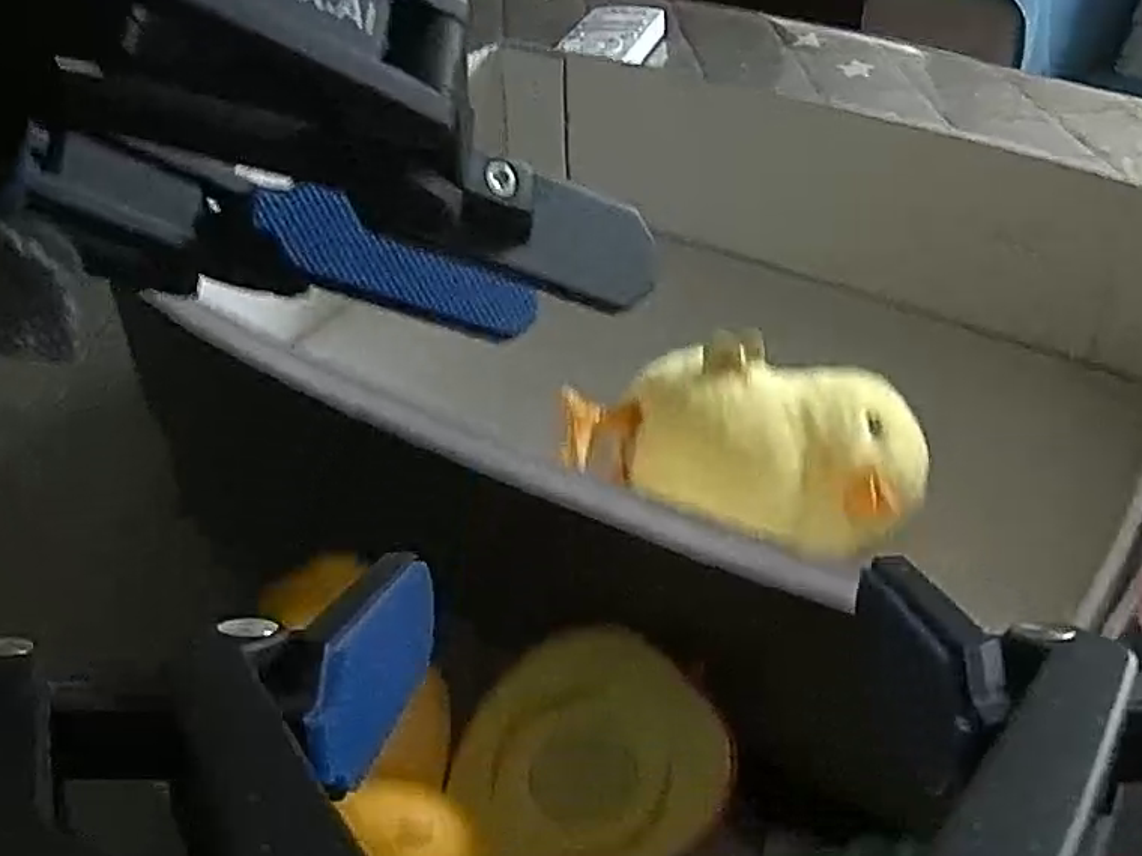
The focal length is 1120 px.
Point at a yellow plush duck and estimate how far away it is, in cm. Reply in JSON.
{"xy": [813, 457], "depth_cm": 25.1}
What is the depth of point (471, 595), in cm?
26.3
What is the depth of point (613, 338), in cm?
37.8
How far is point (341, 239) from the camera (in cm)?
18.6
